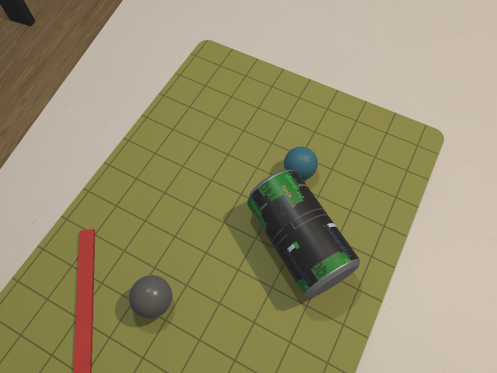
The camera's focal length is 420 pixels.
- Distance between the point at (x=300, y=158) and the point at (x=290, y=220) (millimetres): 91mm
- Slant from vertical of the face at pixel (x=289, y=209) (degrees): 78°
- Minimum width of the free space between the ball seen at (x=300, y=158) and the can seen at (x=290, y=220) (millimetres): 7mm
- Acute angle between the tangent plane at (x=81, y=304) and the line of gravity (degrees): 90°
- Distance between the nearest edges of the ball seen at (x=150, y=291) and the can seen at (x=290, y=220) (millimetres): 112mm
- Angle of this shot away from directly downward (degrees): 27°
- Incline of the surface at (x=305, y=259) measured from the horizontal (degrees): 37°
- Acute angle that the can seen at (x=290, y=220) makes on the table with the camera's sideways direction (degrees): 60°
